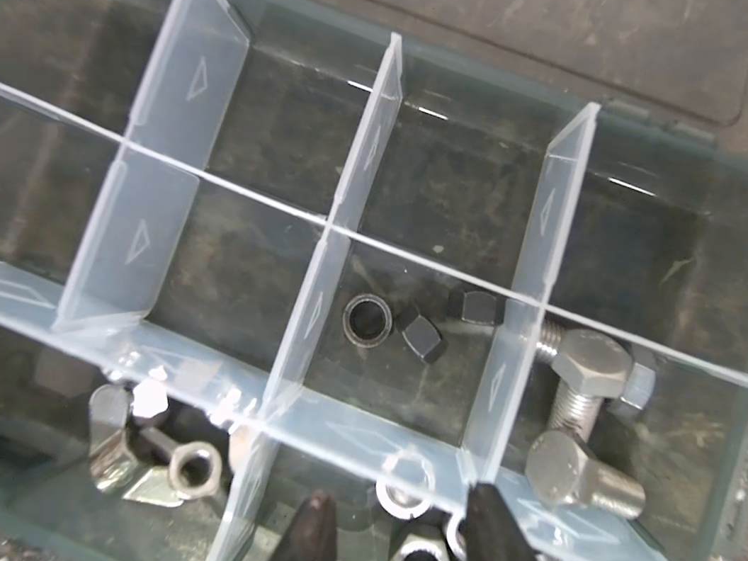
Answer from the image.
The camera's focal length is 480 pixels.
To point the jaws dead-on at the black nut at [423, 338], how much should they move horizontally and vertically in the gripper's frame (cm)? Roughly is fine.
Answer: Move the gripper 1cm to the right and 3cm down.
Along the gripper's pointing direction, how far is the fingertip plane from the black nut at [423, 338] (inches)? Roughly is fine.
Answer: That'd be 3in.
